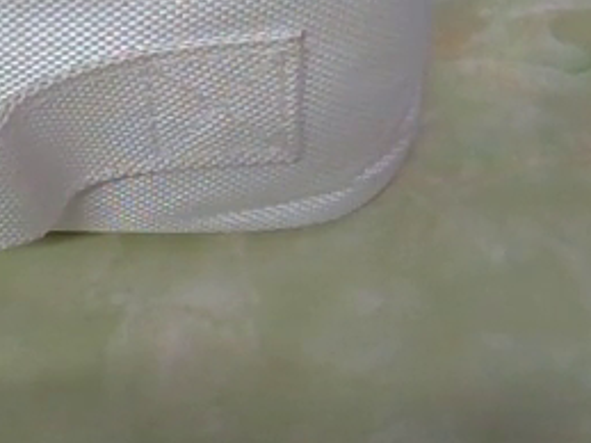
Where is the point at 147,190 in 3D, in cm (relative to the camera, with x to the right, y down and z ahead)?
(-3.3, -0.7, 19.4)

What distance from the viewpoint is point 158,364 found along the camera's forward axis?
0.191m

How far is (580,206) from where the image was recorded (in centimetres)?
22.5

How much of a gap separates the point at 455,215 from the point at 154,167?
0.255 feet

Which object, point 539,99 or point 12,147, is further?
point 539,99

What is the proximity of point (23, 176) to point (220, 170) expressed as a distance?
0.042 m

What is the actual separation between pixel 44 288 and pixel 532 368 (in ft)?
0.361

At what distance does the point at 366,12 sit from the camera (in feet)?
0.568

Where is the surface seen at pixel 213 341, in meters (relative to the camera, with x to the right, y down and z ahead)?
(-0.018, 0.026, 0.195)

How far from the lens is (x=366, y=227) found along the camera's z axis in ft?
0.718

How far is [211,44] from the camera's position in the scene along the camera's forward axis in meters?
0.168

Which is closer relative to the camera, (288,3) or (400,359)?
(288,3)

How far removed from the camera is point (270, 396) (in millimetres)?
187

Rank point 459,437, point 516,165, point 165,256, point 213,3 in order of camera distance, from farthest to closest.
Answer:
point 516,165 → point 165,256 → point 459,437 → point 213,3

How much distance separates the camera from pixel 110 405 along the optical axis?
184mm

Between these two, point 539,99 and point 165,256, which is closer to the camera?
point 165,256

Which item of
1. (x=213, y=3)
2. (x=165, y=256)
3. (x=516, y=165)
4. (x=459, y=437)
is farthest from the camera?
(x=516, y=165)

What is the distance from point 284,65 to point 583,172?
0.317 ft

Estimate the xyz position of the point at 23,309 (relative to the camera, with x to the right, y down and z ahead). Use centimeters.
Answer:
(-6.2, 2.0, 19.9)

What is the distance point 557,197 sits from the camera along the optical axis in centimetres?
22.7

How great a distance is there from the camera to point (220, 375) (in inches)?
7.46
